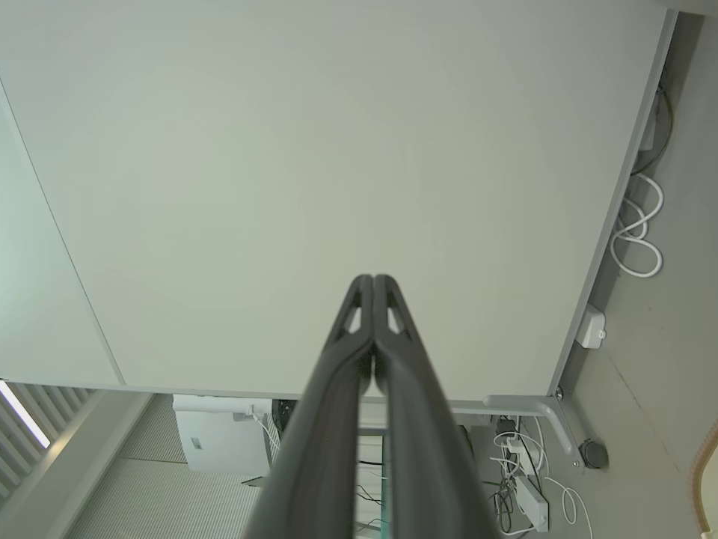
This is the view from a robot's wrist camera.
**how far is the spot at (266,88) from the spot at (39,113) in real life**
0.430 m.

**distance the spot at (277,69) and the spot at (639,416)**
0.948 m.

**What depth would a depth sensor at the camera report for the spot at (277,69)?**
0.611 m.

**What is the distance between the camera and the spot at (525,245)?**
0.740 m.

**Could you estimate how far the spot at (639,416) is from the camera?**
0.693 m.

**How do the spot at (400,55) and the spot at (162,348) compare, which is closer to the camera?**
The spot at (400,55).

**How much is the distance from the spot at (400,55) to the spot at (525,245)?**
0.437 m.

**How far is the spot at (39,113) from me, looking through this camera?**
0.666 m.

